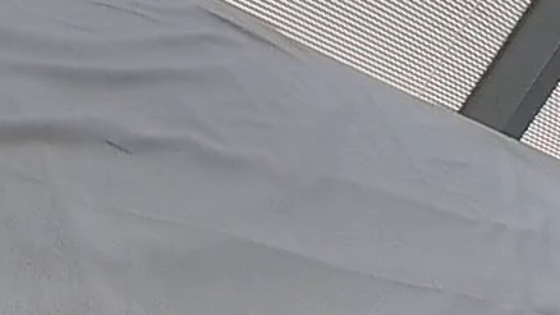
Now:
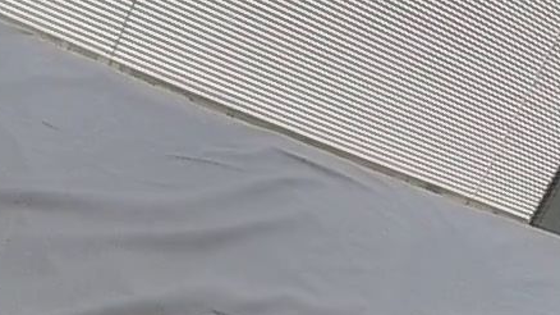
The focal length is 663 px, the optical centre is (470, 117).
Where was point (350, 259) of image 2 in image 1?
[260, 118]
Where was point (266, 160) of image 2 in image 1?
[188, 20]
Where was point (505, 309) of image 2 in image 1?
[415, 185]
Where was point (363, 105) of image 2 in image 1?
out of view
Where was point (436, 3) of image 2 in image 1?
out of view
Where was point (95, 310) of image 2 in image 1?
out of view
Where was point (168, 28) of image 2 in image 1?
out of view
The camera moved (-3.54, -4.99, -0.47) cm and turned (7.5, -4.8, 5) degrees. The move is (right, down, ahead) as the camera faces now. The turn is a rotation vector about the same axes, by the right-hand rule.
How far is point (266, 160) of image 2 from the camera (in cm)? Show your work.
Match in image 1: (188, 20)
Lens distortion: too large to triangulate
Depth ≈ 96.8 cm
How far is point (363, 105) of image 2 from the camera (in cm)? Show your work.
Match in image 1: out of view, so can't triangulate
Depth ≈ 132.0 cm
